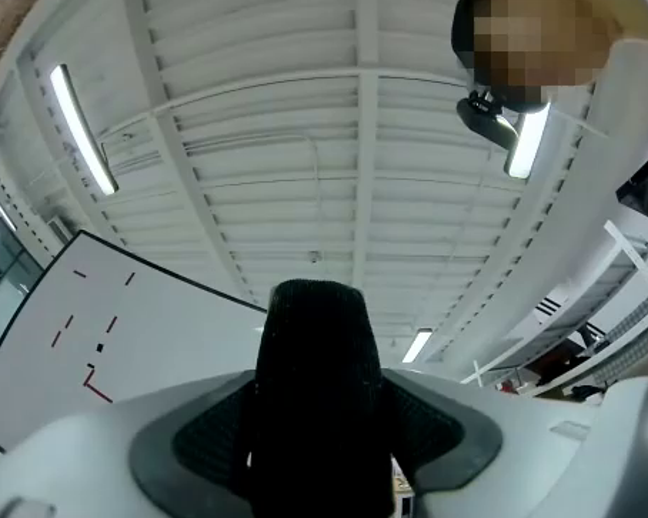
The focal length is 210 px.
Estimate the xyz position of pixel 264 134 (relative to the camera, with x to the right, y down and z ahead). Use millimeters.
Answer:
(-455, -975, 1530)

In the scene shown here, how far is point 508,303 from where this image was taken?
2476 millimetres

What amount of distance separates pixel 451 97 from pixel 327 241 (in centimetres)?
169.3

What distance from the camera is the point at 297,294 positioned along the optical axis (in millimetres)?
107

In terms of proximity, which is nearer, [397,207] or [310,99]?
[310,99]

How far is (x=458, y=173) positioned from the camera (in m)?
1.614

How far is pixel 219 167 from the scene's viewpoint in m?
1.743

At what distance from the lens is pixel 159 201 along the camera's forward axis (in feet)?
6.600

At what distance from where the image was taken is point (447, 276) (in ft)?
8.204

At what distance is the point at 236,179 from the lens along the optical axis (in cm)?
181.5

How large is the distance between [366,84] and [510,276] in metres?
2.853

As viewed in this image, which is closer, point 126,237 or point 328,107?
point 328,107

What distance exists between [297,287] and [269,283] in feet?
9.610

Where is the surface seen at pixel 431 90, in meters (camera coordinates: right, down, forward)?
(0.748, -1.175, 1.205)

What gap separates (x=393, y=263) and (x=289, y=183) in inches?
56.85

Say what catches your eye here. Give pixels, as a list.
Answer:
- block (100, 348)

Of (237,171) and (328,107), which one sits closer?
(328,107)

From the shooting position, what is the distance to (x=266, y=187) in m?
1.870
